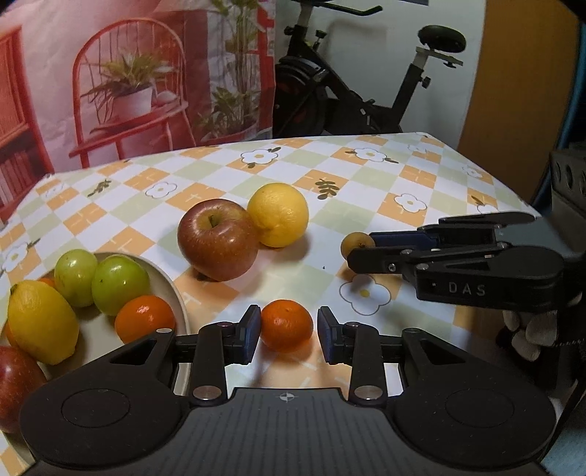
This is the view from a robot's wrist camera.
| sensor-to-white bowl @ (175, 293) distance | 17.8 centimetres. |
| distance camera to the red apple @ (217, 244) | 18.9 centimetres. |
| proximity winner the exercise bike @ (352, 95) vs the yellow orange @ (277, 214) | The yellow orange. |
